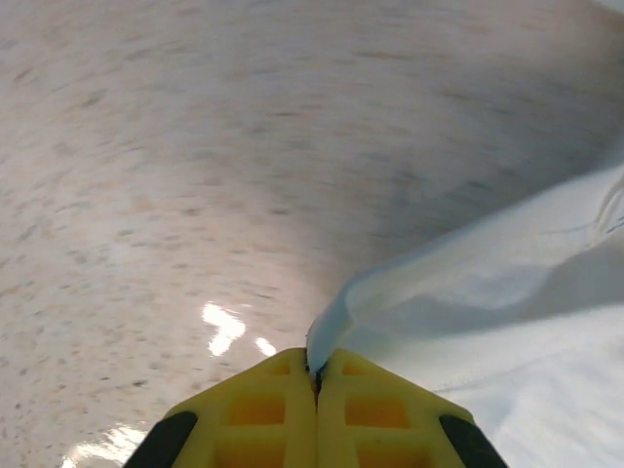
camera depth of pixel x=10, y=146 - 15.8 cm.
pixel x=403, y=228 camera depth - 13.7 cm.
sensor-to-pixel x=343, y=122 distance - 13.6 cm.
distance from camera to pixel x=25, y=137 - 15.6 cm.
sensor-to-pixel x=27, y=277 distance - 16.5 cm.
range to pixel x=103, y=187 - 15.4 cm.
